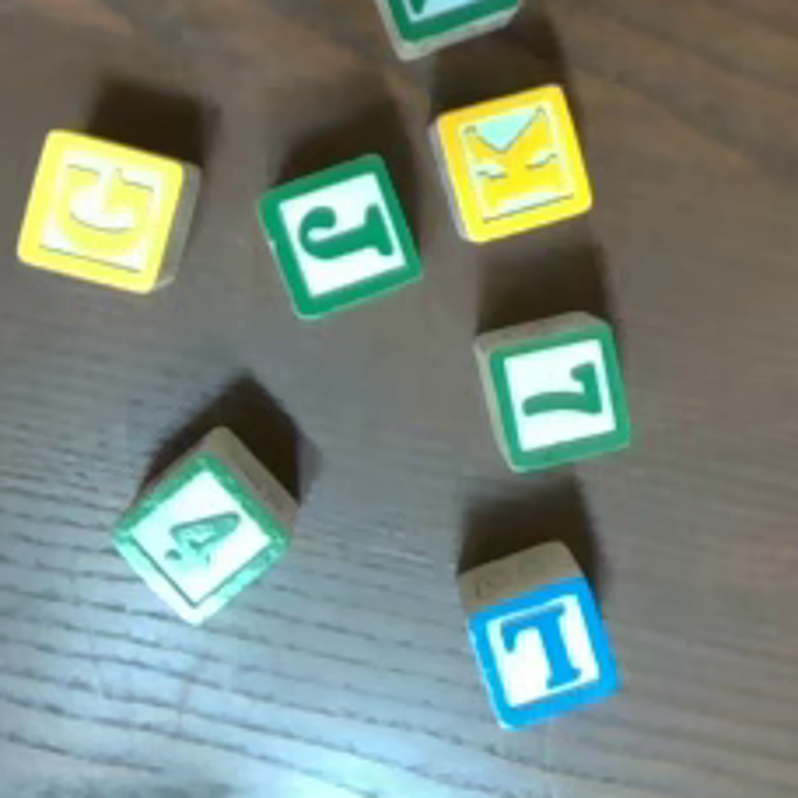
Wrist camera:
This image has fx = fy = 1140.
Question: Width of the yellow block near 505,145 please. In centimeters, please. Digits only.
Answer: 3.1

Question: How wide is the green block near 334,222, so I know how far to open the claw, in centimeters? Digits only.
Answer: 2.9

